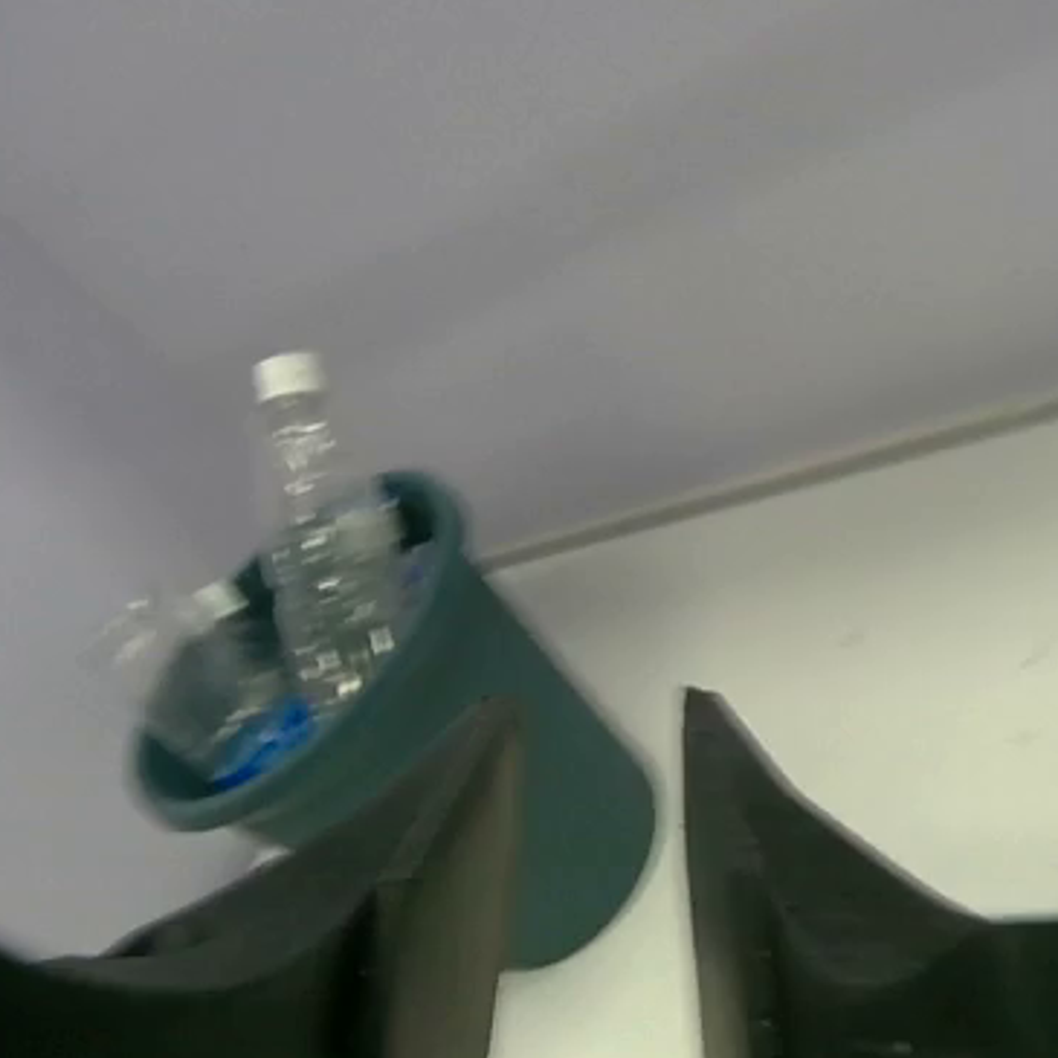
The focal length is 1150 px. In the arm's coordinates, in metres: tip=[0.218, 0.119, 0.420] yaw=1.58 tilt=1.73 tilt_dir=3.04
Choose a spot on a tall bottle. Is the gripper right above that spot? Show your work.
Tall bottle: at (331, 543)
Where the gripper would land: below the picture
Error right in the picture ≈ -0.245 m
Error up in the picture ≈ 0.338 m
Picture right, in the arm's axes = (cos(yaw), sin(yaw)) = (cos(1.58), sin(1.58)) = (-0.009, 1.000)
Picture up, in the arm's axes = (-sin(yaw), cos(yaw)) = (-1.000, -0.009)
Move = error right × picture right + error up × picture up = -0.245 × (-0.009, 1.000) + 0.338 × (-1.000, -0.009) = (-0.336, -0.248) m
New position = tip + move = (0.218, 0.119) + (-0.336, -0.248) = (-0.118, -0.129) m
Length of the move = √((-0.336)² + (-0.248)²) = 0.418 m
Lined up (within 0.02 m)? 0.418 ≥ 0.02, so no
